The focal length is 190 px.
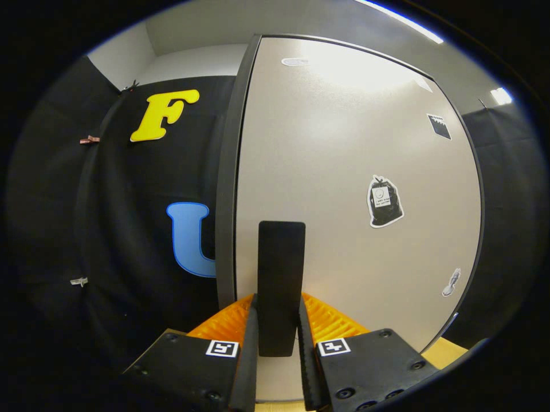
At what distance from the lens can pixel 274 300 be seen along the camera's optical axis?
0.104 metres

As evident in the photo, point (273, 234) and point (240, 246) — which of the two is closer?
point (273, 234)

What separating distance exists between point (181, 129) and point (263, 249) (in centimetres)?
69.3

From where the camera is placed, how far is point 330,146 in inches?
5.98

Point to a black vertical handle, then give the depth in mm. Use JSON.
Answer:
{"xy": [281, 274], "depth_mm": 106}

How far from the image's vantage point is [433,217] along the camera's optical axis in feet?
0.484

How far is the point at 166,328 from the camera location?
0.521m

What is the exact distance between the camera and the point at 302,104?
156 millimetres

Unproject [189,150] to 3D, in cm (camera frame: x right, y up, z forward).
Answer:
(-30.4, 22.8, 58.3)

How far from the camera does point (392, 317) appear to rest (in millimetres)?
138

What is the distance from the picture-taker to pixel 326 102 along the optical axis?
156 mm

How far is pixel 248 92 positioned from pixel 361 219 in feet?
0.611

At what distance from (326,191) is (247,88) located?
153 millimetres

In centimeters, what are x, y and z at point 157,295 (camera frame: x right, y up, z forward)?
(-45.2, -38.7, 52.4)

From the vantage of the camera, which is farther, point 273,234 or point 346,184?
point 346,184

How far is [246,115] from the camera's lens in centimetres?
15.9

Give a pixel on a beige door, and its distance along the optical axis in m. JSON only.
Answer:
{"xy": [354, 171], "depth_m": 0.151}

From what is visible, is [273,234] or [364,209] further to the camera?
[364,209]

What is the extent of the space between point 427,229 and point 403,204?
0.158ft
